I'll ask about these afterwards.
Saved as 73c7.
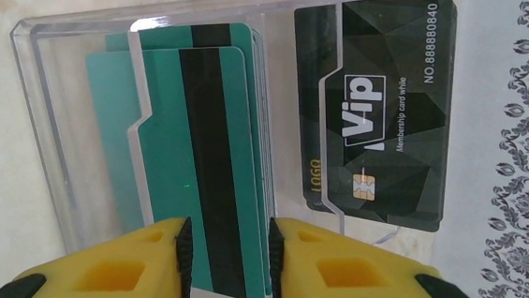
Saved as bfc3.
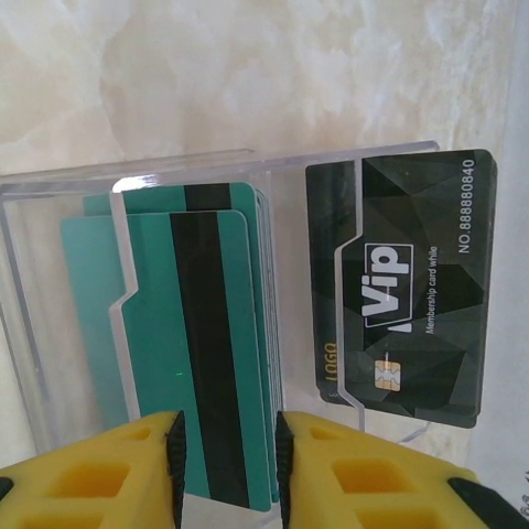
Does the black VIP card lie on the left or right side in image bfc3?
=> right
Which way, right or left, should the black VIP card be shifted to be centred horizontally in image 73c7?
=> left
